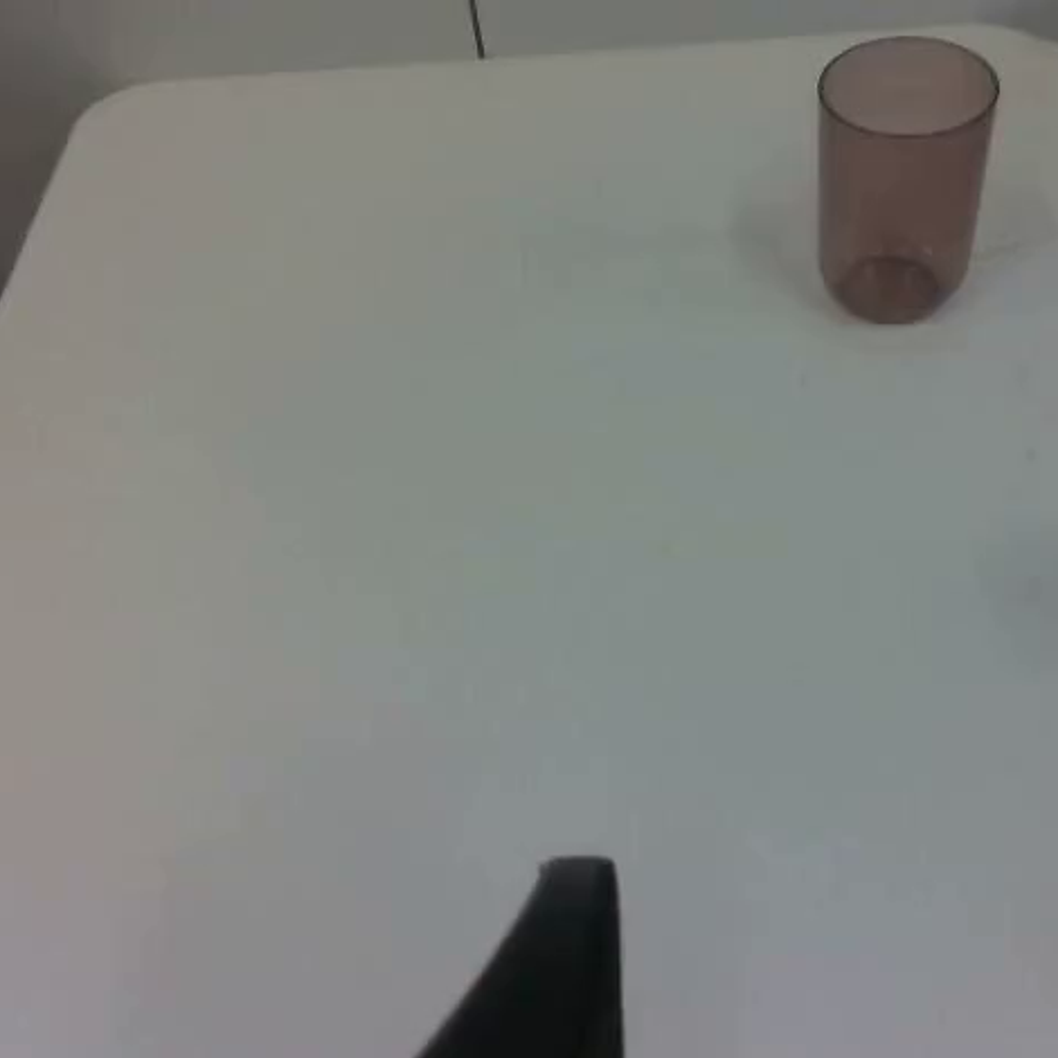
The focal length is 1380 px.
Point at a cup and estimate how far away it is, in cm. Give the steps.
Location: (906, 174)
Endpoints: (818, 180), (982, 180)
Span in pixels = 982 - 818 = 164 px
True span ≈ 6.4 cm
Depth = focal length × true span / span in pixels = 1380 × 6.4 / 164 = 53.9 cm
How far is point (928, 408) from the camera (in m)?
0.560
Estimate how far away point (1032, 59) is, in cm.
72.2
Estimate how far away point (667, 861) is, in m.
0.436
